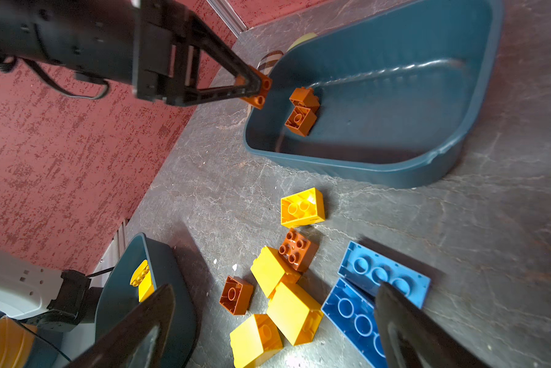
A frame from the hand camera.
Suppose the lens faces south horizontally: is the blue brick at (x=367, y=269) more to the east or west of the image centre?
west
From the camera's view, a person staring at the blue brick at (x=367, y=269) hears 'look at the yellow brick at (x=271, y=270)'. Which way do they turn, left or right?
left
